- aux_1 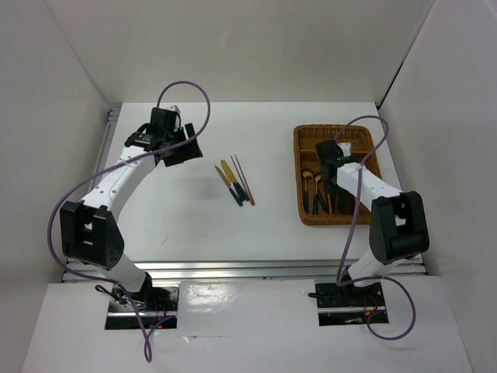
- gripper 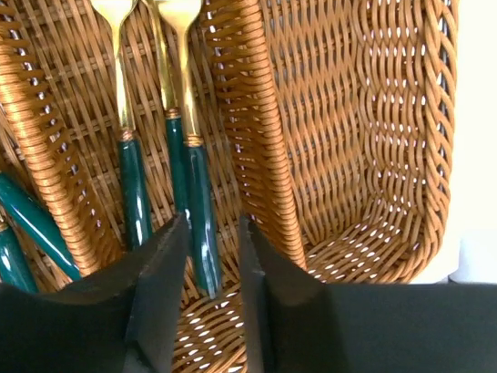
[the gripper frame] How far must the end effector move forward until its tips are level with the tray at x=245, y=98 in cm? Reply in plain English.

About 4.7 cm.

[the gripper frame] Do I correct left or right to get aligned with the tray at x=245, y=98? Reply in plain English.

Confirmed: right.

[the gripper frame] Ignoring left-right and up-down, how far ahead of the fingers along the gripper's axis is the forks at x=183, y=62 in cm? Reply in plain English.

That'd be 6.8 cm.

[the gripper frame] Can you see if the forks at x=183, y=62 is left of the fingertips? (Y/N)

Y

